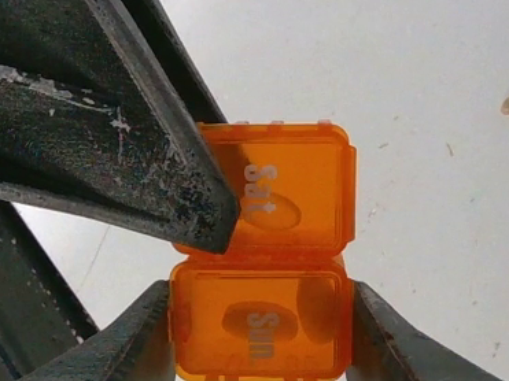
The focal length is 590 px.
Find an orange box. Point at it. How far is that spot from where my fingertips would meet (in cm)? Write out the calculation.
Where the fingertips would meet: at (263, 292), depth ≈ 14.9 cm
Orange box: at (262, 318), depth ≈ 12.8 cm
Forward = object depth - fingertip depth = 12.8 - 14.9 = -2.1 cm
Right of the fingertips ≈ 0.0 cm
Down from the fingertips ≈ 0.3 cm
Straight-line distance = sqrt(forward^2 + right^2 + down^2) = sqrt((-2.1)^2 + 0.0^2 + 0.3^2) = 2.1 cm
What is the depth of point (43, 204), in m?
0.117
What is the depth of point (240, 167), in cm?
12.5
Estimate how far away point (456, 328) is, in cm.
31.7
